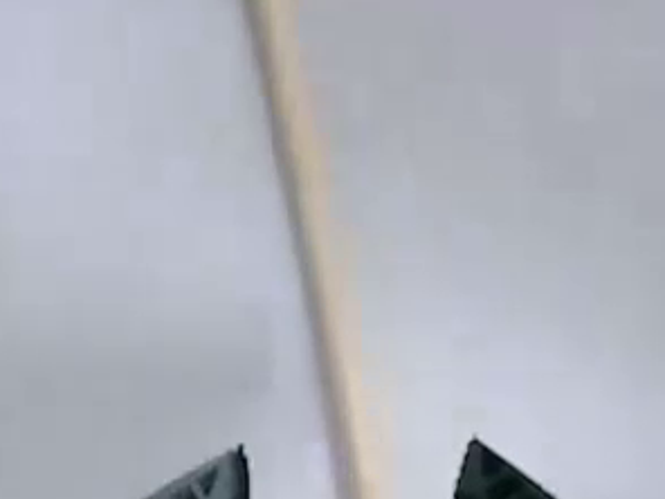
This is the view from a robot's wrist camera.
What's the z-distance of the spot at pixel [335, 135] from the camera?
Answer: Around 0.165 m.
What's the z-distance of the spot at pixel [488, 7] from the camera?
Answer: Around 0.163 m.
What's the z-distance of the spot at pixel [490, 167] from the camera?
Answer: Around 0.161 m.
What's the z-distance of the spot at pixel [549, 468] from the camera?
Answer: Around 0.158 m.
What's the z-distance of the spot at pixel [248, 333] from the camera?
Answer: Around 0.165 m.
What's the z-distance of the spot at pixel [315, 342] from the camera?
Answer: Around 0.163 m.
